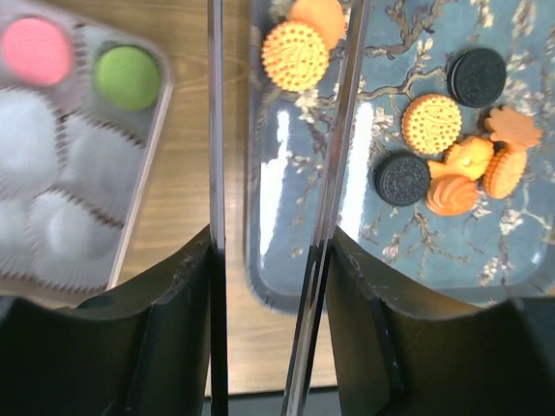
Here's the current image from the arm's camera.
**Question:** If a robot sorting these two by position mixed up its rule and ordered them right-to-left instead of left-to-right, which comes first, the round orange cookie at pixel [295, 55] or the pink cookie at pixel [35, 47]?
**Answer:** the round orange cookie

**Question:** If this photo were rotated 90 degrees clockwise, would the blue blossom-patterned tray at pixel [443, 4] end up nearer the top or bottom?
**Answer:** bottom

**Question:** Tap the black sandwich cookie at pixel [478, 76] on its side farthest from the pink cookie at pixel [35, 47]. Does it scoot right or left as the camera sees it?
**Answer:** left

